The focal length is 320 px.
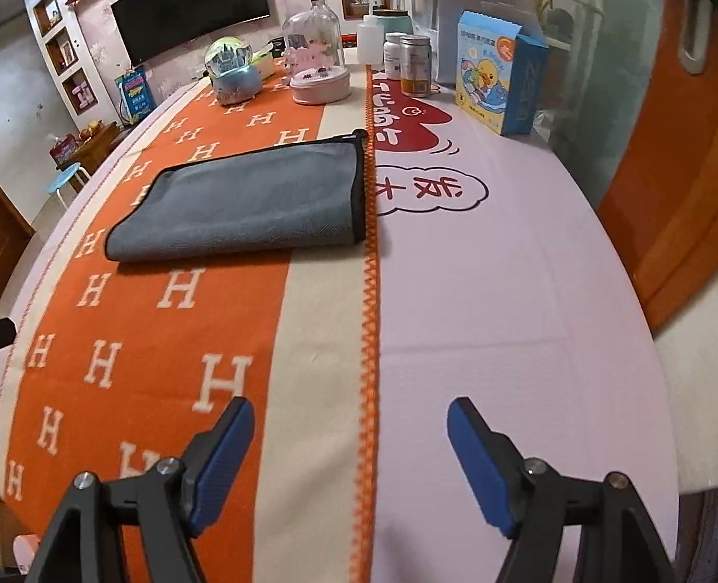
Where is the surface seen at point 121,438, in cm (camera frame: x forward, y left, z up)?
(18.7, 19.5, -11.7)

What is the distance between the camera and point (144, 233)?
0.29 meters

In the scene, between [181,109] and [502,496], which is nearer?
[502,496]

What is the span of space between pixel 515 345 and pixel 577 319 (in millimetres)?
70

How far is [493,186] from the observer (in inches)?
12.62

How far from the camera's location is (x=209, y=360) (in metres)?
0.22

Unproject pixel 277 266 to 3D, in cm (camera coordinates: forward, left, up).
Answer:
(27.1, 7.0, 2.2)

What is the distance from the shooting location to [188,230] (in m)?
0.28

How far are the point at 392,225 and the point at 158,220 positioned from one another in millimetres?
260

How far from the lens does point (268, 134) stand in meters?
0.43

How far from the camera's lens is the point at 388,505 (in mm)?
160

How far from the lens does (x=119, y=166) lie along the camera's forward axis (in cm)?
47.9

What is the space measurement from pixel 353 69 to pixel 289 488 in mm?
760

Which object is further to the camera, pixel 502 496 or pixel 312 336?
pixel 312 336

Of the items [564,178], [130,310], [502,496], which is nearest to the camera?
[502,496]

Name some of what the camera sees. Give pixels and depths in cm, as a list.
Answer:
- tablecloth (480, 297): 24.0 cm
- folded grey towel (251, 203): 30.5 cm

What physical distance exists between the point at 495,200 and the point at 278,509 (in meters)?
0.34

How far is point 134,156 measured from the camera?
487 mm
